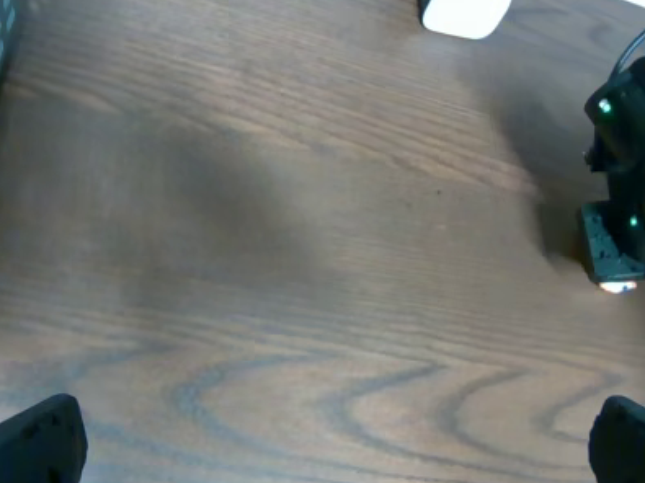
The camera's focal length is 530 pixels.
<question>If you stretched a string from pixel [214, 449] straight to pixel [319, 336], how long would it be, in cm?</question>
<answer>Around 11.1 centimeters.</answer>
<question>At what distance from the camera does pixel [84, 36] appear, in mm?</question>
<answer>Around 437 millimeters.</answer>
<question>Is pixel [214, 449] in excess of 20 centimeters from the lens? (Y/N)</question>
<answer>Y.</answer>
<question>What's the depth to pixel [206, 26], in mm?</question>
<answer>Around 480 millimeters.</answer>
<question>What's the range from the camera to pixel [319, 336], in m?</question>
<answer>Around 0.418 meters.</answer>
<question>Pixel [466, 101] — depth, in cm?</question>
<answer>Around 55.6 centimeters.</answer>
